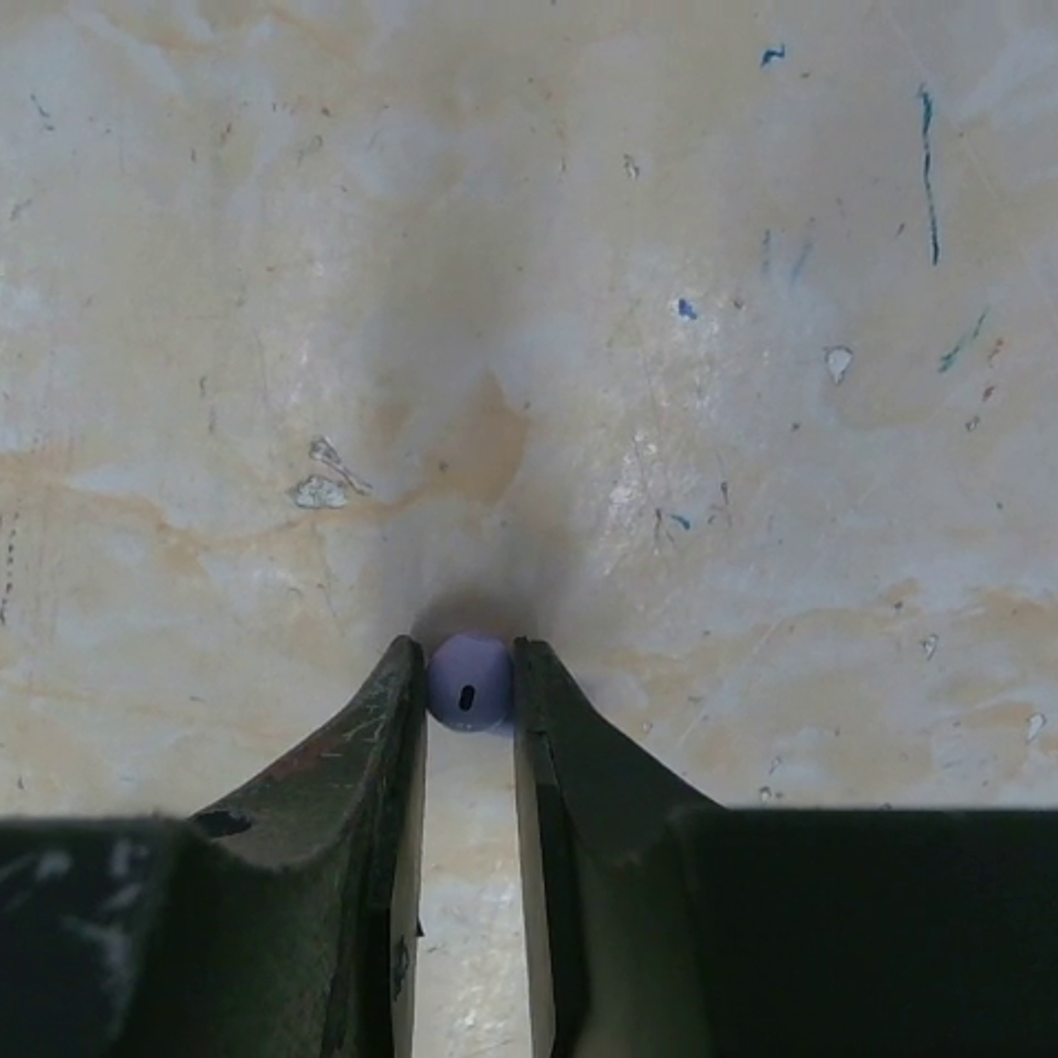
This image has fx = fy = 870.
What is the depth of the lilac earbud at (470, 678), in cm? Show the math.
True size ≈ 1.6 cm
Edges: (470, 633), (470, 730)
Size in the image = 730 − 633 = 97 px
Distance = focal length × true size / size in the image = 870 × 1.6 / 97 = 14.4 cm
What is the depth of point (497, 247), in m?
0.126
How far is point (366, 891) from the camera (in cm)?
7.3
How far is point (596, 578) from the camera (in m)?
0.147
